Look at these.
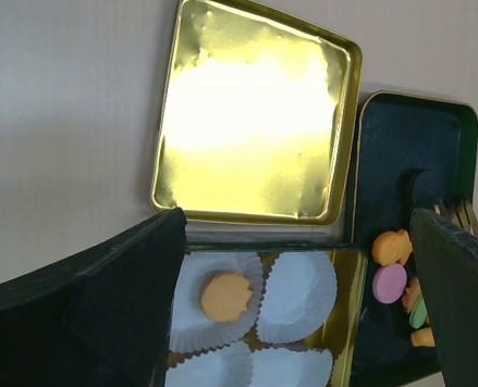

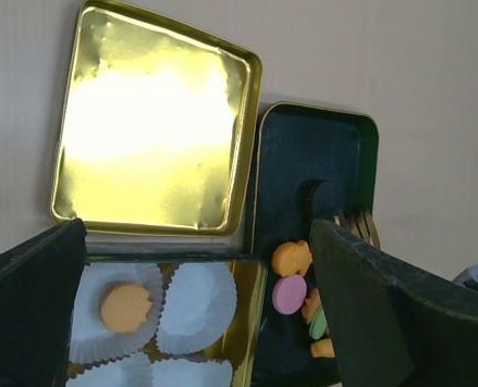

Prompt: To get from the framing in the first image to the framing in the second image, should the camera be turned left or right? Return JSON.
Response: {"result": "right"}

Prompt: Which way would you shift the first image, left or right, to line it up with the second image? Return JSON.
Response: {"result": "left"}

